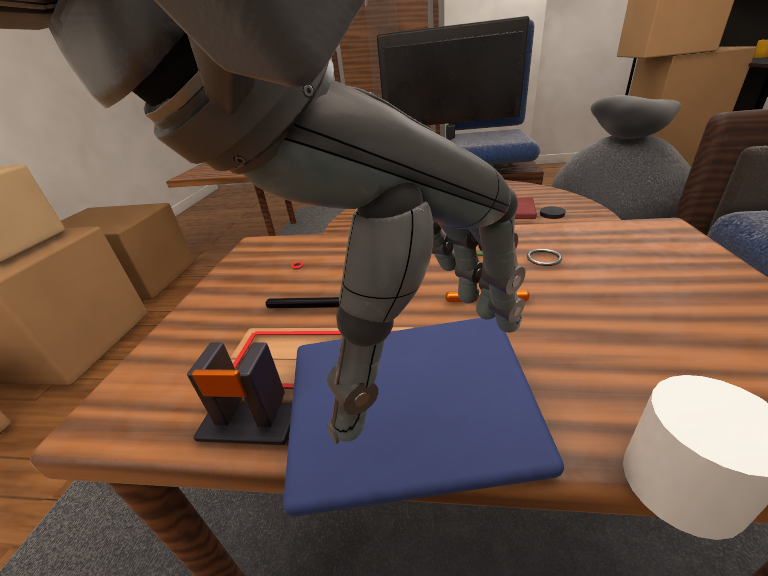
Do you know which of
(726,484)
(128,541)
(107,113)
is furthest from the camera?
(107,113)

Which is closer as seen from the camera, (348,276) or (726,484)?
(348,276)

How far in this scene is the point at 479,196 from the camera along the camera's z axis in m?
0.157

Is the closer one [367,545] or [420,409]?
[420,409]

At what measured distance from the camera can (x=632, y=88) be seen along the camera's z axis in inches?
103.70

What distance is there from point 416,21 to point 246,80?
3.914m

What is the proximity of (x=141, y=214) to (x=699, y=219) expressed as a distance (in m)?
2.908

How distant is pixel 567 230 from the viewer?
760 mm

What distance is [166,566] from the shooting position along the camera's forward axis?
0.977 metres

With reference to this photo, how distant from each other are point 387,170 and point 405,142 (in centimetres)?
1.3

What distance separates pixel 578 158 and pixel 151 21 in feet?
7.758

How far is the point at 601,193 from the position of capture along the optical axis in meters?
1.941

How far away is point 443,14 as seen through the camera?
10.636 feet

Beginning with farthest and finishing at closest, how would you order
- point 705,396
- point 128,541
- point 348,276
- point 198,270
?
point 198,270
point 128,541
point 705,396
point 348,276

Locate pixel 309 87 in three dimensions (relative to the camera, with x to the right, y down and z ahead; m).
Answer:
(-0.022, -0.059, 0.107)

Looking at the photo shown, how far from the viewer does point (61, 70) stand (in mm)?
2550

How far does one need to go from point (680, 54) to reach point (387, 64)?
1.752 meters

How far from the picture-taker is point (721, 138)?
136.4cm

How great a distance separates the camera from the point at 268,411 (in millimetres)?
398

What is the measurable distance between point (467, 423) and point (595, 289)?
0.361 metres

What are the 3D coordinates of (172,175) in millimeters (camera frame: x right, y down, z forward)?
(-2110, -1122, 3609)

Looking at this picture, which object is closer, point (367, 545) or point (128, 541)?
point (367, 545)

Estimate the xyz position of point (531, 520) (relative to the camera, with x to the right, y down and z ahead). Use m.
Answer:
(0.401, 0.633, 0.984)
